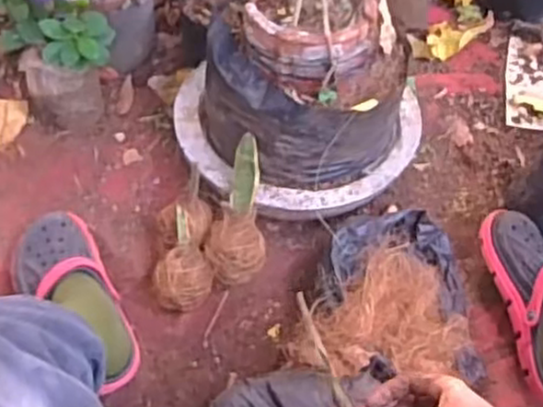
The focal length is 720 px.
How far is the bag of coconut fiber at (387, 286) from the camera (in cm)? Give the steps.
Opposite edges: (313, 296), (467, 297)
Physical size ≈ 20.0 cm
Size in the image = √((467 − 313)² + (297 − 296)²) = 154 px
Depth = focal length × physical size ÷ size in the image = 720 × 20.0 ÷ 154 = 93.5 cm
